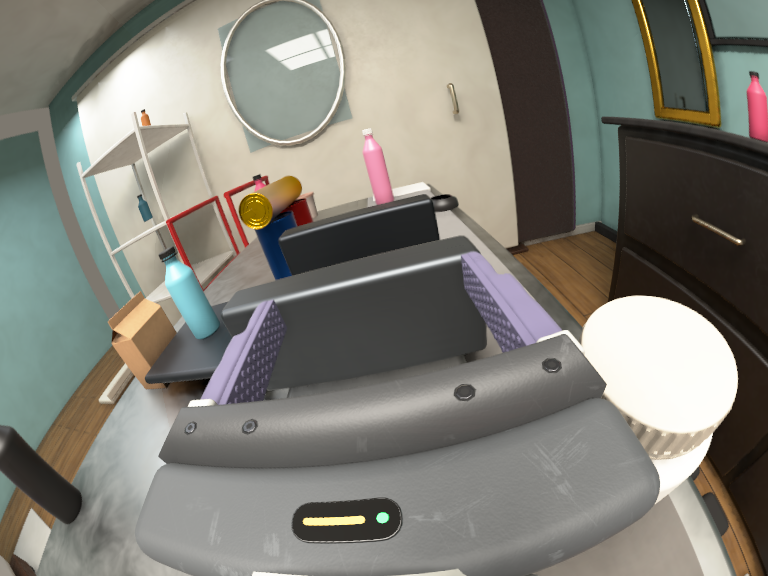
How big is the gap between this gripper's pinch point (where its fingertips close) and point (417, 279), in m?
0.050

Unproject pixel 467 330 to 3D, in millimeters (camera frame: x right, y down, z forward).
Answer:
(63, 32, 214)

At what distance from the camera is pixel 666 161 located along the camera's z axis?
1.771 ft

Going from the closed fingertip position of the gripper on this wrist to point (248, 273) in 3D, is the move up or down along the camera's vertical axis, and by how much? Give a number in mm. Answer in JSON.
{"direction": "up", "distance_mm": 39}

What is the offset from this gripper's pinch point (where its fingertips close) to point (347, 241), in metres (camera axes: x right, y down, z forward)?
(-0.037, -0.060, 0.201)

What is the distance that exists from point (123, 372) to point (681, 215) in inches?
131.34

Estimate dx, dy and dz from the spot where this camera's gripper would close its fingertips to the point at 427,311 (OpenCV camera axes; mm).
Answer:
(39, 14, 51)

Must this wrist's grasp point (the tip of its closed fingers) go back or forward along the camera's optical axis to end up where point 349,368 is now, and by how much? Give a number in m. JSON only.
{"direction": "forward", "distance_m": 0.075}

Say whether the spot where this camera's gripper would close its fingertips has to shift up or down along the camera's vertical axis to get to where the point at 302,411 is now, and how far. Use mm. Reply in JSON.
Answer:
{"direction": "down", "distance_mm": 26}

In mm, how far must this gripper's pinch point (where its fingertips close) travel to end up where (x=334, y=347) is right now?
82

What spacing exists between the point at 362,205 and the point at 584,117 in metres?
1.972

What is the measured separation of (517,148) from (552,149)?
0.292 m

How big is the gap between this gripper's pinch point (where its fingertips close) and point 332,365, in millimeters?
99

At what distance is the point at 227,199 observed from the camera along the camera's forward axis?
1066mm

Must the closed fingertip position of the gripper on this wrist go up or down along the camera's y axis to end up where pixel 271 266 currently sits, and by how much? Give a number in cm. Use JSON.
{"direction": "up", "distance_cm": 4.2}

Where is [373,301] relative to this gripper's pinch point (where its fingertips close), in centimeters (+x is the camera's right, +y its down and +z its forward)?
(0.1, 0.6, 4.5)

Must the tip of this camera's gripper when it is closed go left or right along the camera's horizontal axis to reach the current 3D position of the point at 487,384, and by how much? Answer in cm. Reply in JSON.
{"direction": "right", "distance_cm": 3.0}

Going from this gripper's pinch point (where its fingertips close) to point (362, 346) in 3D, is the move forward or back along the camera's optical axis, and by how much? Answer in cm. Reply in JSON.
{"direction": "forward", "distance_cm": 6.4}

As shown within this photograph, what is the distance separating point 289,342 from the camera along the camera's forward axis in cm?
21.3

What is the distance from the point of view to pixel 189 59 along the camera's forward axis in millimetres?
1223
